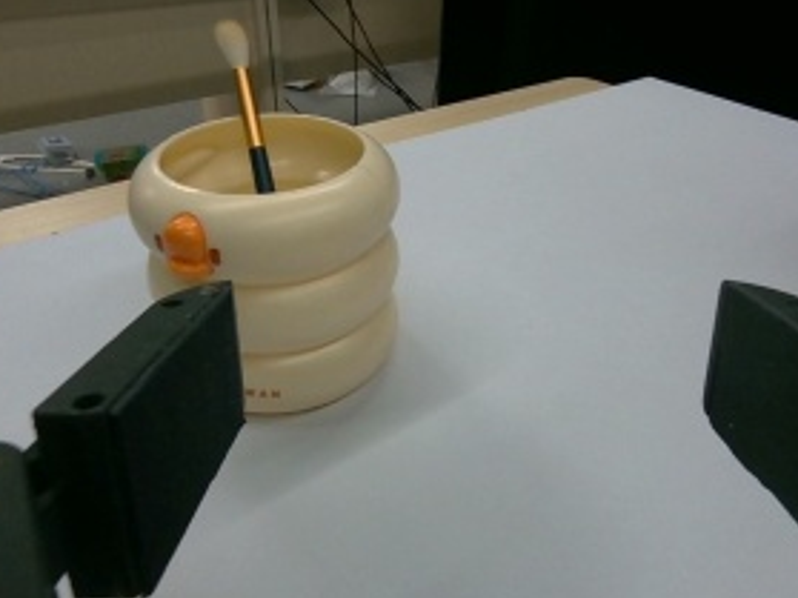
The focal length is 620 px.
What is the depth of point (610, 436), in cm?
25.1
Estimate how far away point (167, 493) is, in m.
0.073
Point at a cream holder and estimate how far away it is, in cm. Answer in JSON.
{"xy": [298, 241], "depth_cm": 20.6}
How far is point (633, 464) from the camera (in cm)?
23.9
